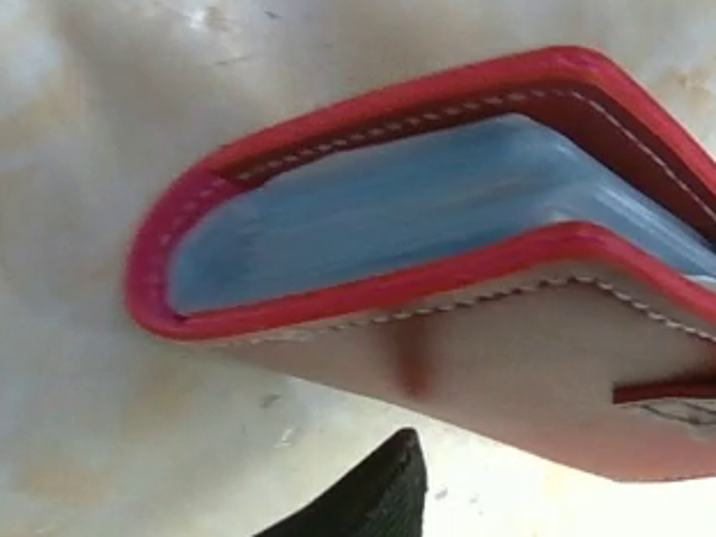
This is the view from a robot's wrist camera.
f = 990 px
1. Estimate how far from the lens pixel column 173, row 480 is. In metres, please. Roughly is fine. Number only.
0.15
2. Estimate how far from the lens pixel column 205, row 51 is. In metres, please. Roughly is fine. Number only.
0.14
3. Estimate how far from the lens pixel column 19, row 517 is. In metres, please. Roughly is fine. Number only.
0.14
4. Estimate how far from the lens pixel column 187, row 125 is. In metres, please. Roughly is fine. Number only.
0.14
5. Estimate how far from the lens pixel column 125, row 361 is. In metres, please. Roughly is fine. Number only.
0.14
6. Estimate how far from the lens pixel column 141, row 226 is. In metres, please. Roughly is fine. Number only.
0.14
